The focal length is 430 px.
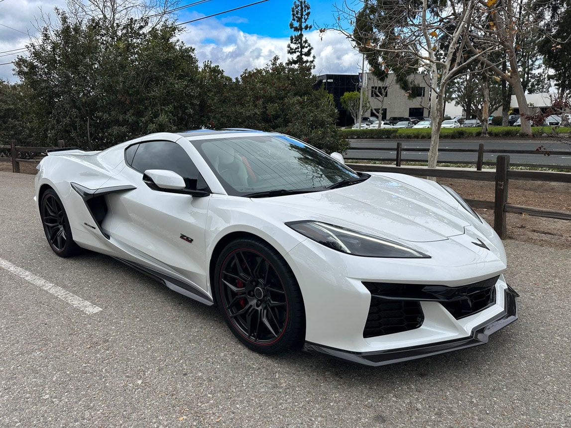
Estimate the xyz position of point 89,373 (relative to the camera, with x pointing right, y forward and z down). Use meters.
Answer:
(-1.15, 2.52, 0.93)

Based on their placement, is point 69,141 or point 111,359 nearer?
point 111,359

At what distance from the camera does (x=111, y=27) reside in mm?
11289

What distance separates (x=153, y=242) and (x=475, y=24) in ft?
25.2

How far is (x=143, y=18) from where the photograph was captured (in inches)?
476

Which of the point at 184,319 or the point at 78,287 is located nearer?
the point at 184,319

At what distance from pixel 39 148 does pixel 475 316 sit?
1258 cm

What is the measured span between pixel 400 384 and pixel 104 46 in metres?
11.4

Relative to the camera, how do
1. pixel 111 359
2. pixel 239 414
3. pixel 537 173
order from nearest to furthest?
pixel 239 414 < pixel 111 359 < pixel 537 173

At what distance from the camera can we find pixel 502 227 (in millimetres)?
5383

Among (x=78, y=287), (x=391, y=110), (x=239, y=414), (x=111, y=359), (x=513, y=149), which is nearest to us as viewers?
(x=239, y=414)

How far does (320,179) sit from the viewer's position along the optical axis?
11.1ft

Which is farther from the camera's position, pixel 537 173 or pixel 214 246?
pixel 537 173

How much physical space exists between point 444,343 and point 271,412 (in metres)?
0.97

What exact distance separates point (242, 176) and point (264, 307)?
1.02 metres

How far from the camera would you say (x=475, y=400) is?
7.30 feet

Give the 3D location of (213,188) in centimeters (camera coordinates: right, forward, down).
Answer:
(-50, 300, -18)

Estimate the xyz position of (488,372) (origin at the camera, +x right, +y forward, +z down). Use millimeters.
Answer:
(1160, 2463, 908)

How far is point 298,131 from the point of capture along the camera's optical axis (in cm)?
949

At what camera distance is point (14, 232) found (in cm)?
580

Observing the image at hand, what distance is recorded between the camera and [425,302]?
2291 millimetres

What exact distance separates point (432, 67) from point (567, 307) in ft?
22.0

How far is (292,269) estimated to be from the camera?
2.38 m
